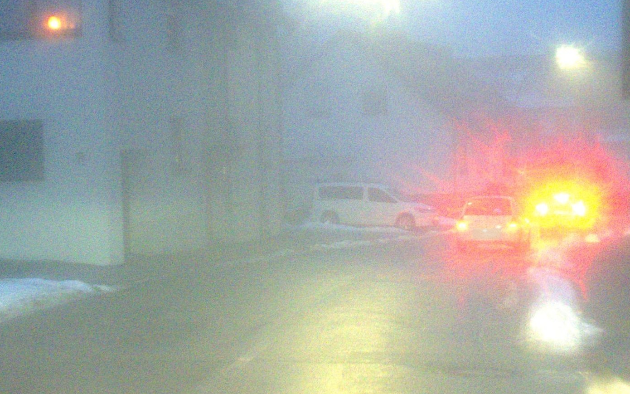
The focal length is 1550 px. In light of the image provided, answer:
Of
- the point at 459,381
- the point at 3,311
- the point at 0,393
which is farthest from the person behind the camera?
the point at 3,311

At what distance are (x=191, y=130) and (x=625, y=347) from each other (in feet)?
71.1

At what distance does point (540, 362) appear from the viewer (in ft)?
44.9

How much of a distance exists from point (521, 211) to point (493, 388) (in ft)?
85.0

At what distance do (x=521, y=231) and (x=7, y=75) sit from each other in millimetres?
14168

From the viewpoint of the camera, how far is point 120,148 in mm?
28550

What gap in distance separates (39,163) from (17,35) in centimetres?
239

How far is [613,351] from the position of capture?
1410 cm

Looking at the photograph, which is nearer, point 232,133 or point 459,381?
point 459,381

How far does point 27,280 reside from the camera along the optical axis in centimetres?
2163

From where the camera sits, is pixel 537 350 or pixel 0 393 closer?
pixel 0 393

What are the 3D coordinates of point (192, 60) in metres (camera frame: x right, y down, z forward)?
(-2.70, -3.00, 34.29)

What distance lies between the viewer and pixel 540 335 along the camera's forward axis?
1489 centimetres

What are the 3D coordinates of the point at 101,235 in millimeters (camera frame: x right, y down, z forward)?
(-3912, 707, 28505)

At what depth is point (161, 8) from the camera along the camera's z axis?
31.9 m

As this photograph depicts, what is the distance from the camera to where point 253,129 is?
1602 inches

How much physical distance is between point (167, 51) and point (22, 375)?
20.6m

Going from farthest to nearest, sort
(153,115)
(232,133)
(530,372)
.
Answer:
(232,133)
(153,115)
(530,372)

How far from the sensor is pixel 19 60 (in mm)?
28749

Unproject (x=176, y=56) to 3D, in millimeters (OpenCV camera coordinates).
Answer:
(-2931, -2954, 32891)

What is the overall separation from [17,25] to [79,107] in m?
4.50

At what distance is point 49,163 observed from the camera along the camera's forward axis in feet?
93.9

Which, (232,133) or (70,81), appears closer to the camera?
(70,81)
